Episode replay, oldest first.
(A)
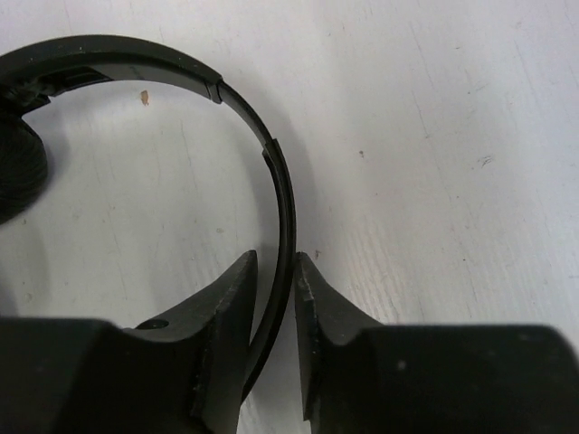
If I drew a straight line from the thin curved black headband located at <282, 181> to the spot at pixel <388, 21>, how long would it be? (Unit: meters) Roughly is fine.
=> About 0.08 m
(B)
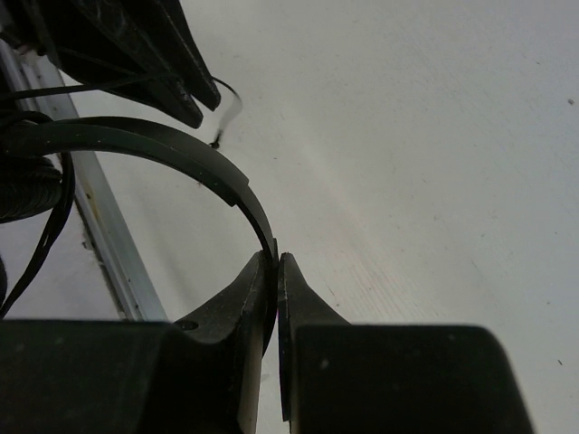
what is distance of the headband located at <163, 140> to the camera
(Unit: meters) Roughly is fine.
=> About 0.11 m
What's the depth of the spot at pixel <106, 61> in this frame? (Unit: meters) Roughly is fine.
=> About 0.19 m
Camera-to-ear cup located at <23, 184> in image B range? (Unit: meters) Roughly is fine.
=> About 0.13 m
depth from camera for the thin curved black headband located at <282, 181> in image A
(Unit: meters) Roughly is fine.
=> About 0.14 m
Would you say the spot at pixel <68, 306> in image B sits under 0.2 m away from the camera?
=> No
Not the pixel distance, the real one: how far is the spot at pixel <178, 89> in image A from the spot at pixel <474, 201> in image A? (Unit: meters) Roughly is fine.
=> About 0.13 m
